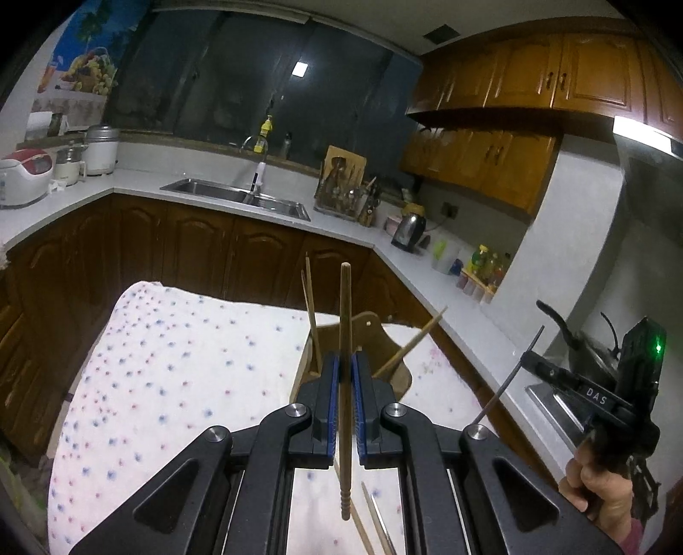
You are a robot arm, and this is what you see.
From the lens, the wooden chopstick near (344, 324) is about 11.4 cm away.
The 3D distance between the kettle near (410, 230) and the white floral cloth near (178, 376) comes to 135.8 cm.
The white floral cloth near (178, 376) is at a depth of 34.8 cm.
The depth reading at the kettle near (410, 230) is 144.4 cm.
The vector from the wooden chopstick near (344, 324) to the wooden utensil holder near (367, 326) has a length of 26.3 cm.
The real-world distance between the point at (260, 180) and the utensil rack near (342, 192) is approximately 51.5 cm.
